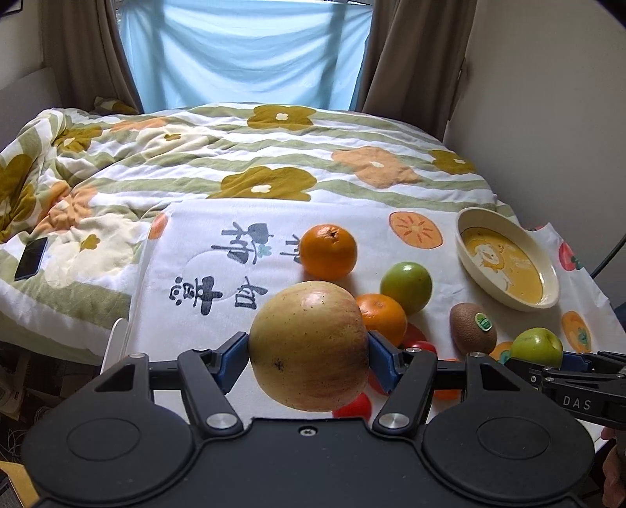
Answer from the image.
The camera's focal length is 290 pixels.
For the orange at column 327, row 251 to reach the large yellowish apple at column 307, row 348, which vertical direction in the image does it need to move? Down
In terms of width, is the large yellowish apple larger than 8.8 cm? No
Does sliding the orange at column 327, row 251 across to the large yellowish apple bring it closer to the camera or take it farther from the camera? Closer
